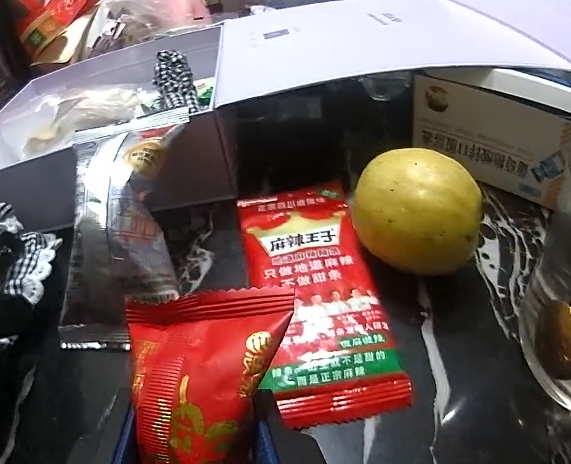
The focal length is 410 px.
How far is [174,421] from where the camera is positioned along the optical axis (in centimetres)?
8.7

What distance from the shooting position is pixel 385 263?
0.191 metres

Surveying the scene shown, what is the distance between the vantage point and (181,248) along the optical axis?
0.212 m

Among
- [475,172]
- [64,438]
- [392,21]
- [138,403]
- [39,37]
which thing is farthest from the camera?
[39,37]

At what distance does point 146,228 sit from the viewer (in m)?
0.167

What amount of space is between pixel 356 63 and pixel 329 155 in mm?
73

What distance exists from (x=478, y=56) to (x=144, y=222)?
202mm

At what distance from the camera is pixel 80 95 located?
32.3 centimetres

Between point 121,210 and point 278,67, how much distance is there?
12.6 centimetres

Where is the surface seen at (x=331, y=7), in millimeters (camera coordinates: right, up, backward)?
(52, 204, -329)

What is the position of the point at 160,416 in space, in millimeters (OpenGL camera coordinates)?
(-30, -45, -88)

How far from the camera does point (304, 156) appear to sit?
267mm

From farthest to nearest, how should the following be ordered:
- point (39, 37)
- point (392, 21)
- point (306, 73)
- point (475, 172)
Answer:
point (39, 37) → point (392, 21) → point (475, 172) → point (306, 73)

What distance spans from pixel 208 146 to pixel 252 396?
0.153 m

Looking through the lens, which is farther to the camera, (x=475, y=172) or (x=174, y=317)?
(x=475, y=172)

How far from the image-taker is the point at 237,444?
0.092 m

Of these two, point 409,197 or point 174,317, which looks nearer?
point 174,317

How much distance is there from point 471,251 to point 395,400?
0.069m

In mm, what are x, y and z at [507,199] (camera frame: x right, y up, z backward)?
(138, 24, -222)

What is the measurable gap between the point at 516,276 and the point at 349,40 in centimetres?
16.8

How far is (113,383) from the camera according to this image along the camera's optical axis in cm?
15.3

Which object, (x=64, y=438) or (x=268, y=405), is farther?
(x=64, y=438)

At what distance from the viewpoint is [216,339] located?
100mm
